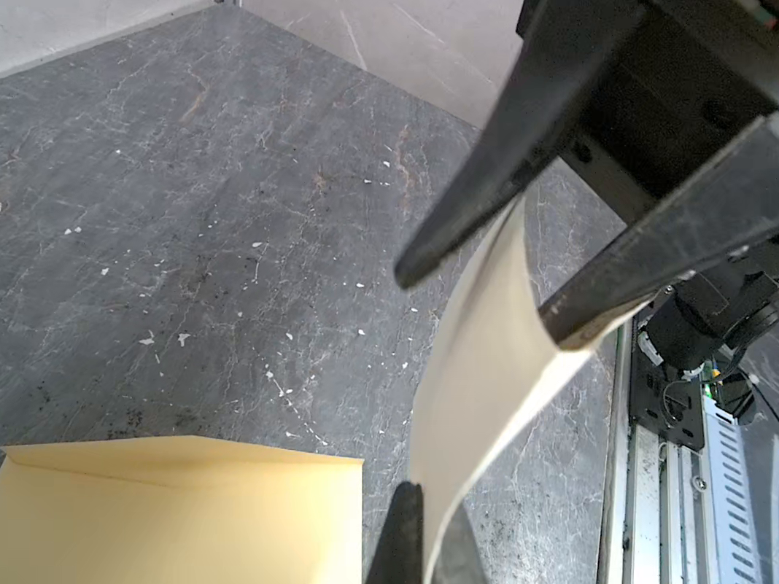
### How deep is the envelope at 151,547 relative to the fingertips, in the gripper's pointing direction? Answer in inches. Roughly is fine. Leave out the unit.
5

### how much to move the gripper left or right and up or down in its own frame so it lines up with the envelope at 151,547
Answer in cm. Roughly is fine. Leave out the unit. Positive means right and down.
(-16, 20)

